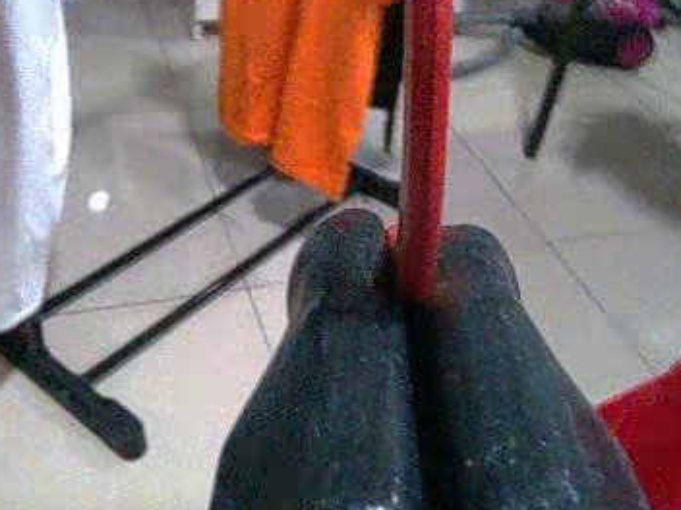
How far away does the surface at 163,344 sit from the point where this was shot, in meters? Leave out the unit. 1.072
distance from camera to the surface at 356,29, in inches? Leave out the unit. 40.0
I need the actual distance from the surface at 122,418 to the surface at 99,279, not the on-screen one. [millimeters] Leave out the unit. 263
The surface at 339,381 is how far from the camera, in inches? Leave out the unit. 2.6
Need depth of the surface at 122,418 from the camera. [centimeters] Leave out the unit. 94.2
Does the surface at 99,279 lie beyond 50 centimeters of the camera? yes
